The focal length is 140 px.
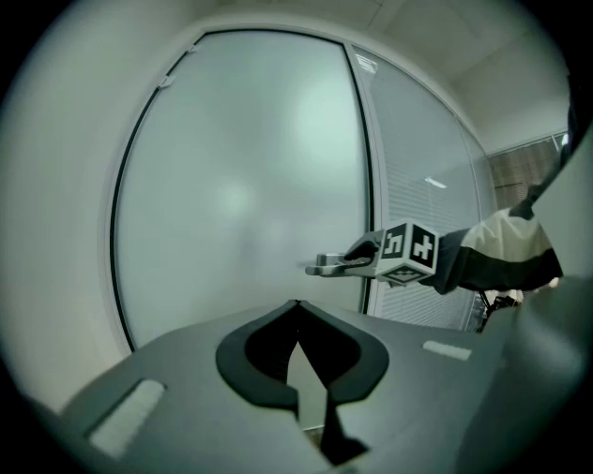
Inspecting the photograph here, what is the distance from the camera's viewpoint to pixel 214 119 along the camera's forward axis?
34.0cm

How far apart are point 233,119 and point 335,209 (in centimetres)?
43.2

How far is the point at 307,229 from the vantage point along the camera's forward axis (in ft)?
1.278

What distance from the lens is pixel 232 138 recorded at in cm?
34.9

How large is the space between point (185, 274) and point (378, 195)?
615 mm

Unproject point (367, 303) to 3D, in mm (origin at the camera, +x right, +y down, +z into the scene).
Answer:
(227, 216, 402)

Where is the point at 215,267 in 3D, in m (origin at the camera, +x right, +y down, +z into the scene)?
(-0.219, 0.083, 0.348)

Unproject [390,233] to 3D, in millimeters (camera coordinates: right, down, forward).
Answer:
(153, -5, 206)

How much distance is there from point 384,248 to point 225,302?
0.403m

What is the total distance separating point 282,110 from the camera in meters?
0.370

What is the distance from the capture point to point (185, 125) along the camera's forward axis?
323mm

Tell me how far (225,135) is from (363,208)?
48.1 cm

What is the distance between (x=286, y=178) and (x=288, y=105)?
28.0 centimetres

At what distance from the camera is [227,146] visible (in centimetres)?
34.7

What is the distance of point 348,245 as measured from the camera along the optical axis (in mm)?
408

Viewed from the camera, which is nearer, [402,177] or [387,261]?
[387,261]

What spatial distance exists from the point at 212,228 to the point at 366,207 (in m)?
0.456

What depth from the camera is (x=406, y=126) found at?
1.443 ft

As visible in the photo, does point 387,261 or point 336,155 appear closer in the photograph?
point 387,261

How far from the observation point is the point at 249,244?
1.194ft
